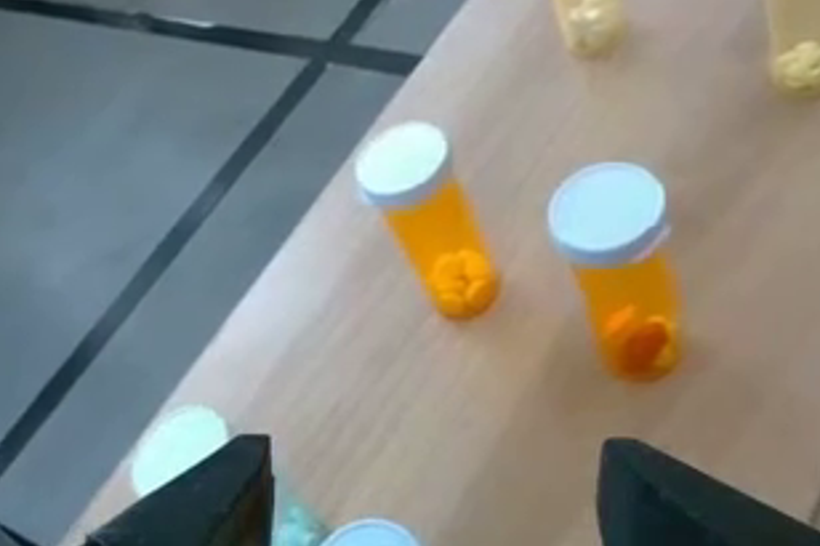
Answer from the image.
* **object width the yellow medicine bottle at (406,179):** 2 centimeters
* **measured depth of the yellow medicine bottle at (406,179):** 23 centimeters
